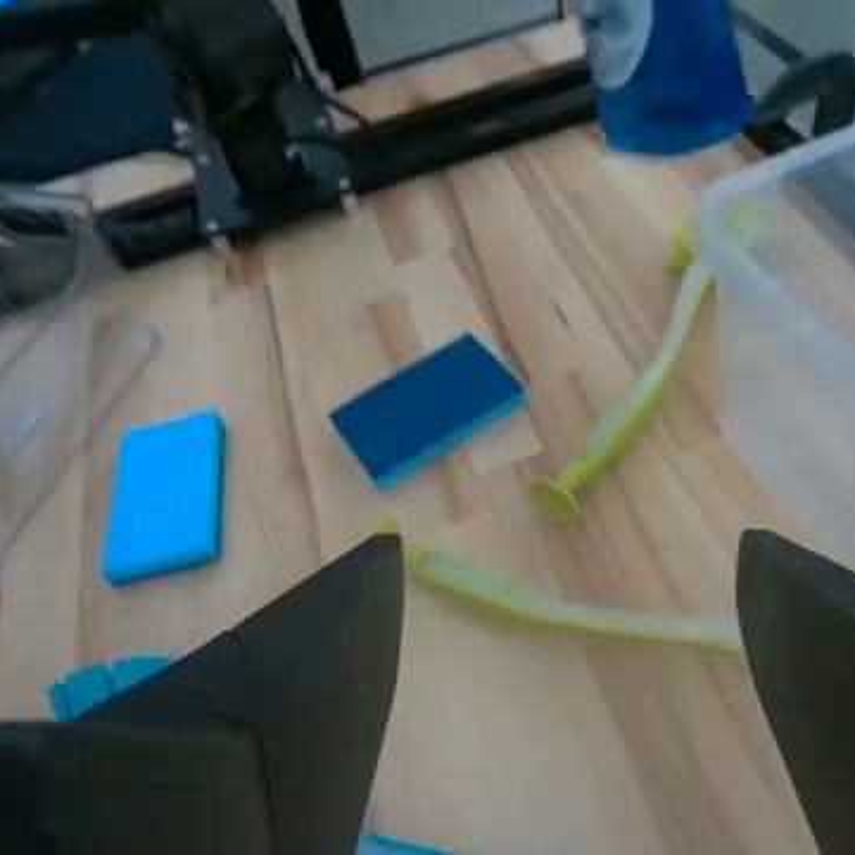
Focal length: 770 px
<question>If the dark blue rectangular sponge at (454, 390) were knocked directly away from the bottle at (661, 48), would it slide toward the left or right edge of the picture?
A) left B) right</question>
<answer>A</answer>
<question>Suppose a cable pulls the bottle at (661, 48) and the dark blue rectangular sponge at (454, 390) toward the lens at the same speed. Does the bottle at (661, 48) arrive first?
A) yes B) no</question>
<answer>A</answer>
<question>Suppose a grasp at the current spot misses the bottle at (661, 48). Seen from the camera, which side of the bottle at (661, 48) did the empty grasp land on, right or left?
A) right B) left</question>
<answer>B</answer>
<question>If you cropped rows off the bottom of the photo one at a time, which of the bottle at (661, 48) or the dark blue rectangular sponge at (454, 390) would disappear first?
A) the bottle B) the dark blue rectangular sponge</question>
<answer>B</answer>
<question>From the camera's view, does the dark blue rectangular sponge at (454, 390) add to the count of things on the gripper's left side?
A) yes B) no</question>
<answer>A</answer>
